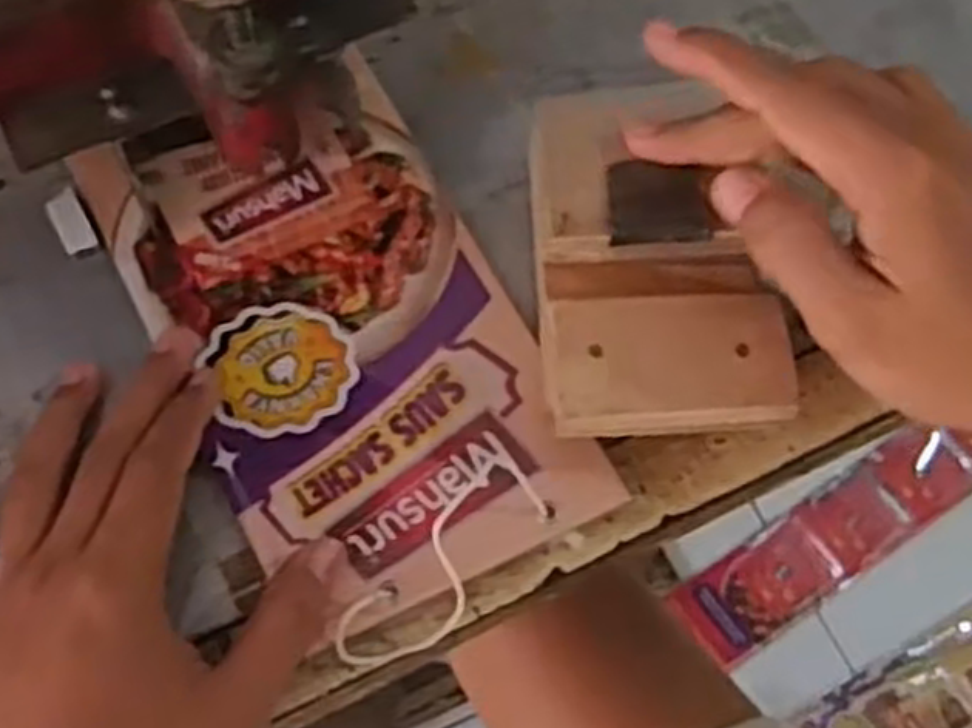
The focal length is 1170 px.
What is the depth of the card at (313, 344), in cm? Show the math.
Endpoints: (178, 126), (468, 600)
True span ≈ 20.5 cm
Span in pixels = √((468 − 178)² + (600 − 126)²) = 556 px
Depth = focal length × true span / span in pixels = 1170 × 20.5 / 556 = 43.1 cm
